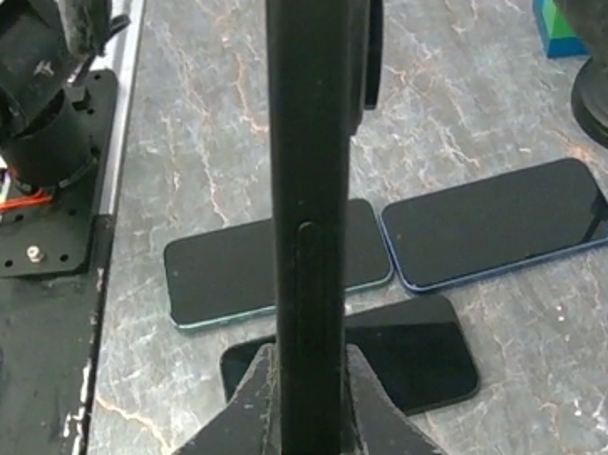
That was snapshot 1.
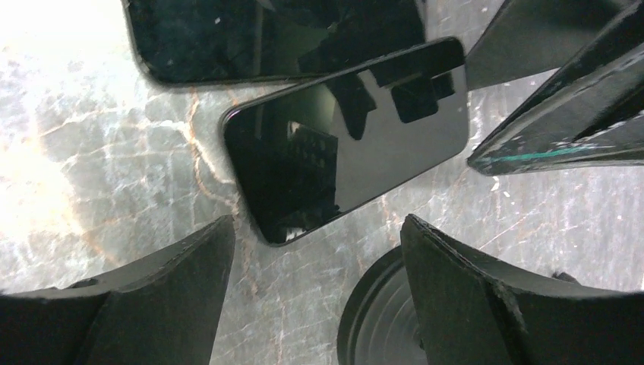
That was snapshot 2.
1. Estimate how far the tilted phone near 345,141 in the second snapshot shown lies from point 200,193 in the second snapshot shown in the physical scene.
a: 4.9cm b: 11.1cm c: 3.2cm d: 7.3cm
d
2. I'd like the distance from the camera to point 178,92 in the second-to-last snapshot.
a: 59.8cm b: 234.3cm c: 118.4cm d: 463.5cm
a
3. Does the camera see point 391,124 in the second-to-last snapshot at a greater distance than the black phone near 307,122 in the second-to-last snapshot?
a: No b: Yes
b
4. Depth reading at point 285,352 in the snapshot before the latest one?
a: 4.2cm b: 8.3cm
b
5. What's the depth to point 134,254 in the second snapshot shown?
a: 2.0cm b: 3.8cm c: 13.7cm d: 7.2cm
c
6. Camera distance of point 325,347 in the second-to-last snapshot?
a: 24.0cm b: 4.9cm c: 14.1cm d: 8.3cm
d
